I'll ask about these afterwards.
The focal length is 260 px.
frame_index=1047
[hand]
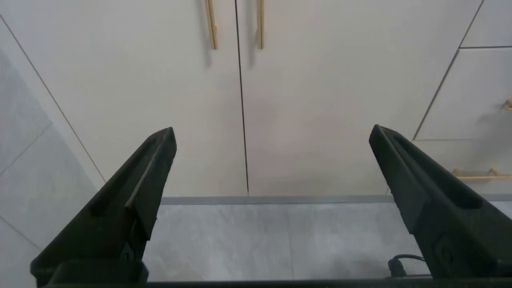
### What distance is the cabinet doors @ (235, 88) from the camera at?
547 millimetres

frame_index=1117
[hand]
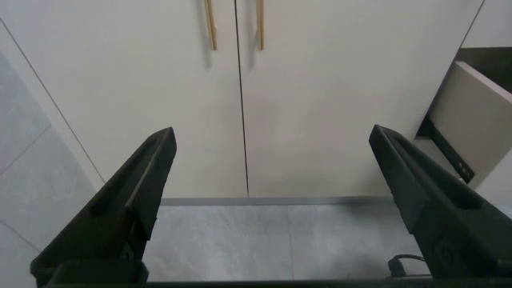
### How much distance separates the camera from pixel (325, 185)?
768 millimetres

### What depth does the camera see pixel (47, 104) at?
557 millimetres

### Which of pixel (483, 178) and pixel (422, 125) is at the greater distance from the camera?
pixel (422, 125)

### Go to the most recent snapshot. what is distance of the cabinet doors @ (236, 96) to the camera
558 millimetres

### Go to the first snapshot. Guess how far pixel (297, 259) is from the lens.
785 millimetres

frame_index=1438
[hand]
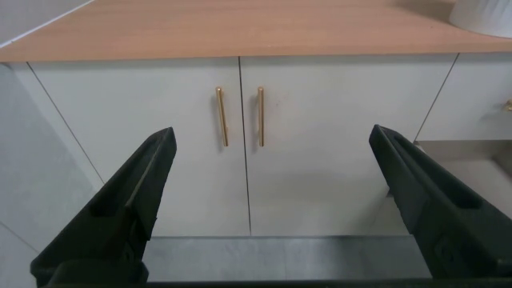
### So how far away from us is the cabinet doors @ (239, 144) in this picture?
638 millimetres

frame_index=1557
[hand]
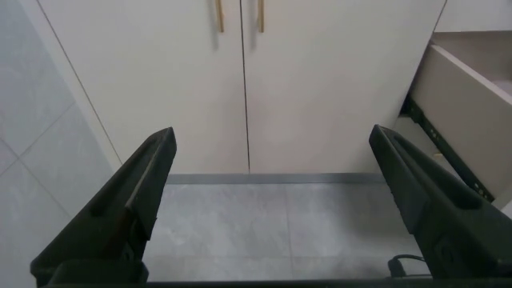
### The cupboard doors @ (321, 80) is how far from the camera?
648 millimetres

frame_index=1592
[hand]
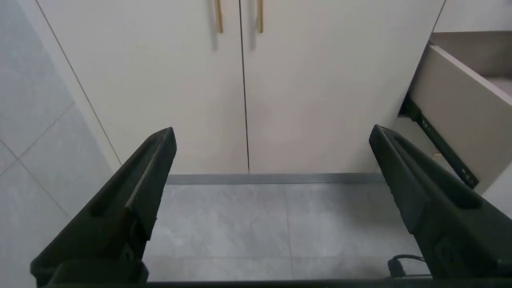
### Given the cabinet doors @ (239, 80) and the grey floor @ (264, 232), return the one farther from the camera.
the grey floor

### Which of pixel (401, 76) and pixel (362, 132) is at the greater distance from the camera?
pixel (362, 132)

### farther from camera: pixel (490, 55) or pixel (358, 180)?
pixel (358, 180)

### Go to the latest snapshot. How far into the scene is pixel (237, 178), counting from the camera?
974 millimetres

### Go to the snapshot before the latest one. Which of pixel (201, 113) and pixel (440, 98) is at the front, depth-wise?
pixel (440, 98)

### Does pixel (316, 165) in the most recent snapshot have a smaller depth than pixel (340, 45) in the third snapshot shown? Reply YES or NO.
NO

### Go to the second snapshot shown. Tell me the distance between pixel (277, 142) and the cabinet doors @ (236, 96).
164 millimetres

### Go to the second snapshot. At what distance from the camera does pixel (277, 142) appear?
651 millimetres

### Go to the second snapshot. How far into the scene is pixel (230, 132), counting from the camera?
628 millimetres

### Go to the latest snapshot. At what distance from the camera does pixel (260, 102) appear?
692 millimetres

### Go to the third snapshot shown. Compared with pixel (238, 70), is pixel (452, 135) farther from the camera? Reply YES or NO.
YES

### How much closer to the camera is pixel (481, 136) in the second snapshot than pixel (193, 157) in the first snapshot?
220 millimetres

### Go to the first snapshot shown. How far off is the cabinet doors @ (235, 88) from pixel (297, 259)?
542 millimetres

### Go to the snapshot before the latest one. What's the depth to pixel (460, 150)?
521 millimetres

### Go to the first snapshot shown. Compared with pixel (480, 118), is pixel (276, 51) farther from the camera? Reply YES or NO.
NO

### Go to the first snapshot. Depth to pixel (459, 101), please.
572 millimetres

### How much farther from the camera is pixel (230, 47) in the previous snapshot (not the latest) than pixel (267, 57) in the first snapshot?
89 millimetres

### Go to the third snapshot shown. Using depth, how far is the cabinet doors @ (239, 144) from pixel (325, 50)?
292 millimetres

